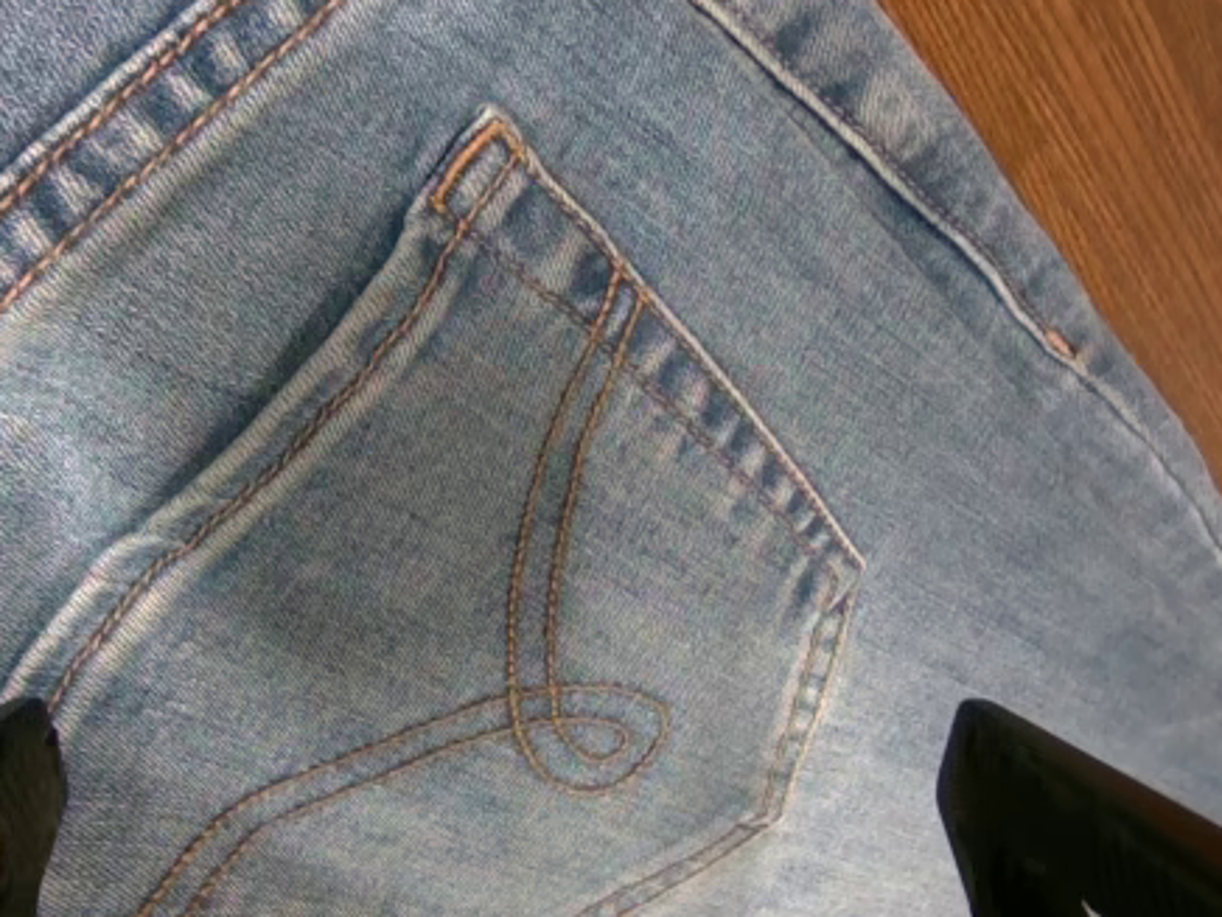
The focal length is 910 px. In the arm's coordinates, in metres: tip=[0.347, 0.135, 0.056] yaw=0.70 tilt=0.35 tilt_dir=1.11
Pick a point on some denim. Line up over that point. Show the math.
Denim: pixel (368, 349)
Spot straight below the gripper: (400, 549)
Offset right in the picture ~ -0.003 m
Offset up in the picture ~ 0.032 m
Picture right, in the arm's axes = (cos(yaw), sin(yaw)) = (cos(0.70), sin(0.70)) = (0.765, 0.644)
Picture up, in the arm's axes = (-sin(yaw), cos(yaw)) = (-0.644, 0.765)
Move = offset right * picture right + offset up * picture up = -0.003 * (0.765, 0.644) + 0.032 * (-0.644, 0.765) = (-0.023, 0.023) m
New position = tip + move = (0.347, 0.135) + (-0.023, 0.023) = (0.324, 0.158) m
Distance to move = sqrt((-0.023)**2 + 0.023**2) = 0.033 m
Lined up before the move (within 0.02 m)? 0.033 >= 0.02, so no
